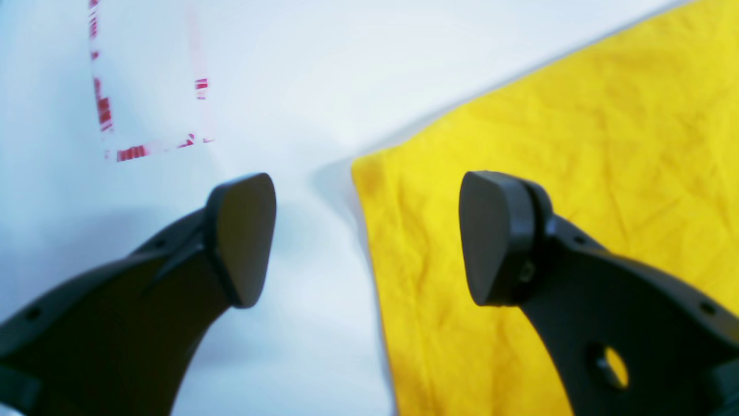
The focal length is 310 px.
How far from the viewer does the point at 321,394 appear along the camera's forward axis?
0.637 ft

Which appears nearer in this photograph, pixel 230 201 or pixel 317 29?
pixel 230 201

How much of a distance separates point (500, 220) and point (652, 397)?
42 millimetres

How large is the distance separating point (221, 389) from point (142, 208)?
13.0 centimetres

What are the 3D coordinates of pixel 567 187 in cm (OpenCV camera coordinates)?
(11.8, -1.5, 19.2)

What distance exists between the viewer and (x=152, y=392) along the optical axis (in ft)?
0.208

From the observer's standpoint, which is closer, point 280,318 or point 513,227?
point 513,227

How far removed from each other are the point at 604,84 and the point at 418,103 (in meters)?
0.115

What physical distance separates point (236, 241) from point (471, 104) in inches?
6.67

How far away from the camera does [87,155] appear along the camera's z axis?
0.217m

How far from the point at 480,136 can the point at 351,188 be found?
3.47 inches

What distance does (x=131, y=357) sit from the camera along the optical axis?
0.195ft

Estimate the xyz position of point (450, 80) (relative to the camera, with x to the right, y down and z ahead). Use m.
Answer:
(0.048, -0.084, 0.201)

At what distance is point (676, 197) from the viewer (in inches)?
7.23

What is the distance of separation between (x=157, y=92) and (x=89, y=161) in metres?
0.069

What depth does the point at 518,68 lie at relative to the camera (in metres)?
0.198

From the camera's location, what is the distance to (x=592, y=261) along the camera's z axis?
0.212 ft

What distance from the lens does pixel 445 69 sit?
0.661 ft

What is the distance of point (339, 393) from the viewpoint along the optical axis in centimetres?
19.4

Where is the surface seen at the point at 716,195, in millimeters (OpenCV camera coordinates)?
(201, -10, 181)

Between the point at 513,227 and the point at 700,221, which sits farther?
the point at 700,221
